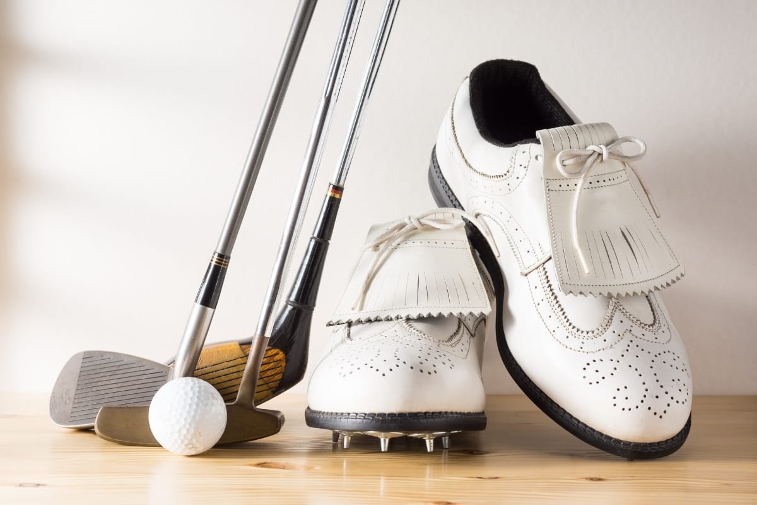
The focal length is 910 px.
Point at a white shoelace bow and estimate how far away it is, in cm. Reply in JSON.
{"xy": [409, 228], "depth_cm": 60.1}
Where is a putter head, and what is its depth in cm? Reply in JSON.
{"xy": [143, 437], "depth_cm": 50.8}
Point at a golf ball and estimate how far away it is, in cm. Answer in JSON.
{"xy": [188, 416], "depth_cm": 48.1}
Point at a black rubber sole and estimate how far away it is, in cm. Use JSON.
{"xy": [515, 367], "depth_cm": 55.8}
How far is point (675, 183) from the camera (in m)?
0.762
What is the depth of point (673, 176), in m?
0.762
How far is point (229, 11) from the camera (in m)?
0.769
